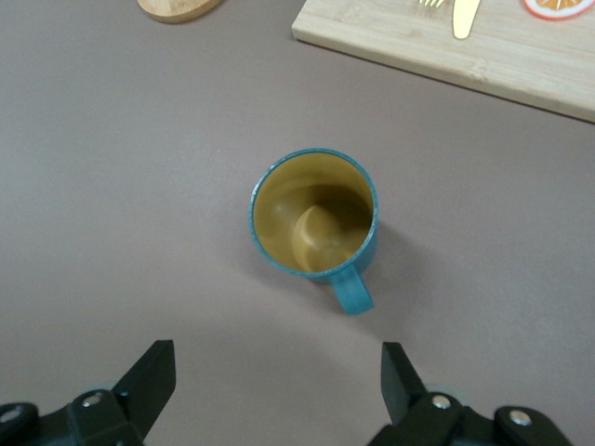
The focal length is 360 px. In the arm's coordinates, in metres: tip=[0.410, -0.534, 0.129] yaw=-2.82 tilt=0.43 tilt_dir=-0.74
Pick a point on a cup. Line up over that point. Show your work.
Cup: pixel (316, 228)
Going straight down, the gripper lands at: (326, 349)
Offset right in the picture ≈ -0.005 m
Offset up in the picture ≈ 0.102 m
Picture right, in the arm's axes = (cos(yaw), sin(yaw)) = (cos(-2.82), sin(-2.82)) = (-0.949, -0.316)
Picture up, in the arm's axes = (-sin(yaw), cos(yaw)) = (0.316, -0.949)
Move = offset right × picture right + offset up × picture up = -0.005 × (-0.949, -0.316) + 0.102 × (0.316, -0.949) = (0.037, -0.095) m
New position = tip + move = (0.410, -0.534) + (0.037, -0.095) = (0.447, -0.629) m
Length of the move = √(0.037² + (-0.095)²) = 0.102 m
Lined up to begin with (within 0.02 m)? 0.102 ≥ 0.02, so no
